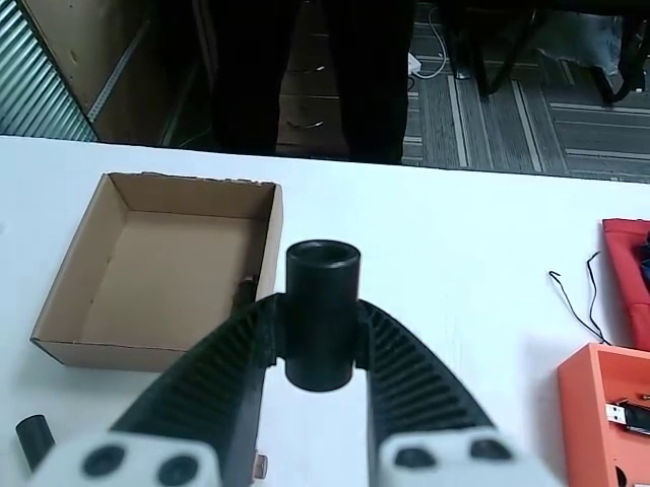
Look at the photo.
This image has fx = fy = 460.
**Question:** Depth check: which is nearer the camera, point [260, 467] or point [395, 442]?
**Answer:** point [395, 442]

**Question:** How far away does point [128, 468] sit from the point where this was shot?
**Answer:** 73 millimetres

**Question:** closer to camera: point [438, 220] or point [273, 147]?
**Answer:** point [438, 220]

**Question:** What depth does the camera see point [324, 88] at?
**Answer:** 1190 millimetres

**Question:** Find the depth of point [548, 168].
**Answer:** 1319 millimetres

